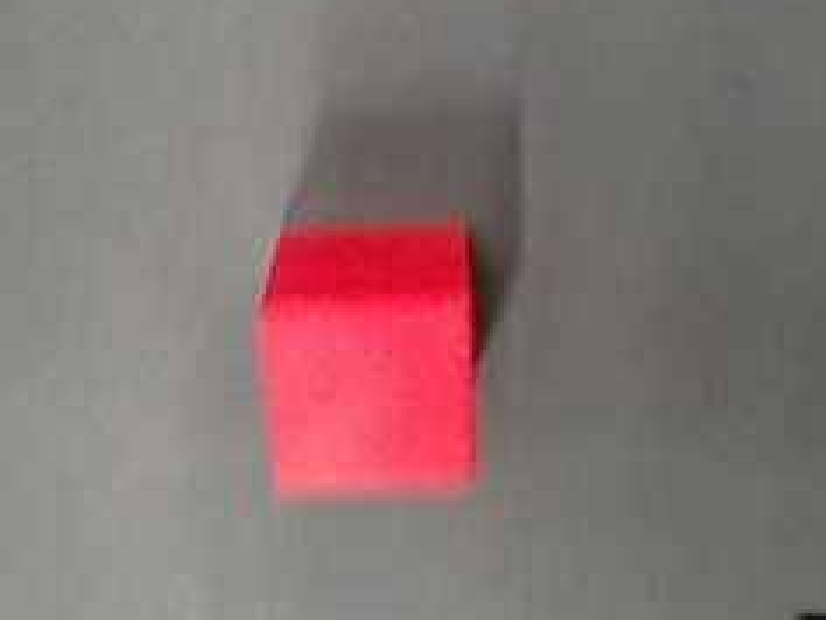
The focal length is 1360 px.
Not the length, the width: how wide is the bright red plain cube at (365,302)?
=> Approx. 3.5 centimeters.
depth from camera for the bright red plain cube at (365,302)
=> Approx. 22.2 centimeters.
